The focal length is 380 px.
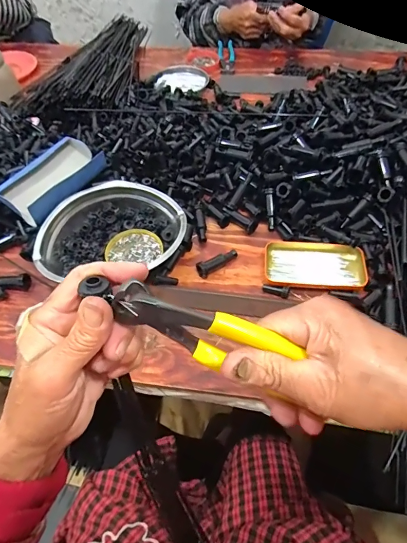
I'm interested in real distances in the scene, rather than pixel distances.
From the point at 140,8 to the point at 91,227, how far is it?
177.5cm

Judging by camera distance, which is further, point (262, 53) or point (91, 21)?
point (91, 21)

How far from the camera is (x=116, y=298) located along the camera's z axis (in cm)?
22.8

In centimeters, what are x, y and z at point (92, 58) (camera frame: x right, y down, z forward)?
(-26.8, -51.2, 91.0)

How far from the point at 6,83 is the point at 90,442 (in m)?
1.012

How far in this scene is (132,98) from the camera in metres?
0.804

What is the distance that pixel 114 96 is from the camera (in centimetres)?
79.5

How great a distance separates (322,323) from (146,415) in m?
1.118

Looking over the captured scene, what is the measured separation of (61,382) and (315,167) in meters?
0.537

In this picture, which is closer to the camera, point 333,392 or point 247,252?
point 333,392

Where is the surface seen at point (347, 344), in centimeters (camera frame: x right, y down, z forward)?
(7.9, 4.0, 20.7)

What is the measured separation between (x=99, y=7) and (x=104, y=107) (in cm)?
151.0

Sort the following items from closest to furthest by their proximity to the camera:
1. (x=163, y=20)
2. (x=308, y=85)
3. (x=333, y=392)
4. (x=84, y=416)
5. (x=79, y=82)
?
(x=333, y=392) → (x=84, y=416) → (x=79, y=82) → (x=308, y=85) → (x=163, y=20)

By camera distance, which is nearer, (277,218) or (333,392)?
(333,392)

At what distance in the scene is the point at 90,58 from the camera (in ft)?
2.984

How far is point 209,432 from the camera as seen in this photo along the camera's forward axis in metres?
1.159

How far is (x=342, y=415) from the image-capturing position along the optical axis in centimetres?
20.3

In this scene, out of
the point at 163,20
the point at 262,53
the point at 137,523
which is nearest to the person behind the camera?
the point at 137,523

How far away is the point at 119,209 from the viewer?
0.622 m

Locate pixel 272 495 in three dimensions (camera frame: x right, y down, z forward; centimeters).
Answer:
(10.4, 34.1, 57.5)

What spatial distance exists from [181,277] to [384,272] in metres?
0.296

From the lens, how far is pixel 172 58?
1079 mm

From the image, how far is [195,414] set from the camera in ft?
3.890
